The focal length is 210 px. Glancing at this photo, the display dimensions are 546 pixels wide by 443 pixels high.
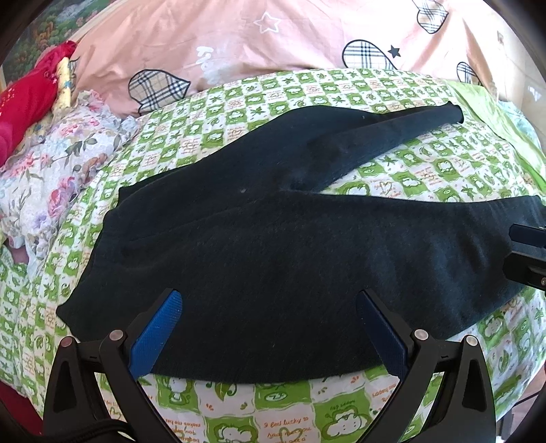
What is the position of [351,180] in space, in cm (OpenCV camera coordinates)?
(9.8, -5.8, 23.0)

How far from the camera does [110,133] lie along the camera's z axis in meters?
0.37

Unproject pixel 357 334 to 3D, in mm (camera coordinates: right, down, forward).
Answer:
(63, 75, 126)

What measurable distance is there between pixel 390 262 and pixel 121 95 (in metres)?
0.70

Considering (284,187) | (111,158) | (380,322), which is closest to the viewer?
(380,322)

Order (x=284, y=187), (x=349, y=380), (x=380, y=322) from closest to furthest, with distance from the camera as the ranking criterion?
(x=380, y=322), (x=349, y=380), (x=284, y=187)

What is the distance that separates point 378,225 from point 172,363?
209 millimetres

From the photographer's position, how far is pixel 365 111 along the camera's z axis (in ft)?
0.99

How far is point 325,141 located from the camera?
254mm

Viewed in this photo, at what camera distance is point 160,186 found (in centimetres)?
22.0

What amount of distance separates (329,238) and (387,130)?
0.730 ft

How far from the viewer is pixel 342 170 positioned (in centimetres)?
23.3

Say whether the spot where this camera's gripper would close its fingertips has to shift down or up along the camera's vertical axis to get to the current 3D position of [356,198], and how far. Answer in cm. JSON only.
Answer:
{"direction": "up", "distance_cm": 6.4}

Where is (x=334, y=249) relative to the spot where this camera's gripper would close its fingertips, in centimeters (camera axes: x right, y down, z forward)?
(5.3, -1.9, 3.1)

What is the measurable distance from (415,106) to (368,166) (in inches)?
10.75

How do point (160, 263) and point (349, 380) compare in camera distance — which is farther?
point (160, 263)

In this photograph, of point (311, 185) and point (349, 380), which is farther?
point (311, 185)

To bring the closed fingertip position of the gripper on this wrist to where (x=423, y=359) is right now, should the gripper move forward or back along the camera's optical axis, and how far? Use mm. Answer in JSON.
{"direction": "back", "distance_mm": 82}

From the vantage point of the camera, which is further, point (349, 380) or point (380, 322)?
point (349, 380)

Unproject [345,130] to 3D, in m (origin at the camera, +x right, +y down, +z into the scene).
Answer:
(0.112, -0.143, 0.268)

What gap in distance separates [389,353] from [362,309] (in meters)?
0.03

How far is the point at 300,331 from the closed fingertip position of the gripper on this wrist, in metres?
0.04

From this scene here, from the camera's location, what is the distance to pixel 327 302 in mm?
141

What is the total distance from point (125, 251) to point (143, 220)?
4.2 centimetres

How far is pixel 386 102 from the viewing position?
335 millimetres

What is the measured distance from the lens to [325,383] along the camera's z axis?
0.379 feet

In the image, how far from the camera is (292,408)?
0.11 meters
